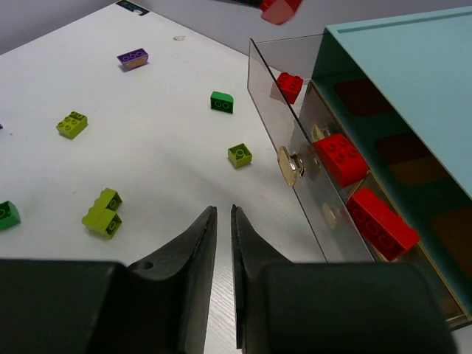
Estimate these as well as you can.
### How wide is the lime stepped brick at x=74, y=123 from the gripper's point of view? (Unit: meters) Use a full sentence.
The estimated width of the lime stepped brick at x=74, y=123 is 0.036 meters.

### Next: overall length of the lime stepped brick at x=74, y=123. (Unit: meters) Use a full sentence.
At its longest, the lime stepped brick at x=74, y=123 measures roughly 0.053 meters.

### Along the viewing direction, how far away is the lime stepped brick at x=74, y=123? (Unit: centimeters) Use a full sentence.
Seen from the camera, the lime stepped brick at x=74, y=123 lies at a depth of 53.2 centimeters.

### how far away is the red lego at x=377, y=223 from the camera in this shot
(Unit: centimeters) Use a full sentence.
Relative to the camera, the red lego at x=377, y=223 sits at a depth of 25.4 centimeters.

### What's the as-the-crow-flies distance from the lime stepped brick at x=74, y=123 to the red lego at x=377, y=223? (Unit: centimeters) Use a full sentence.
The Euclidean distance from the lime stepped brick at x=74, y=123 to the red lego at x=377, y=223 measures 52.8 centimeters.

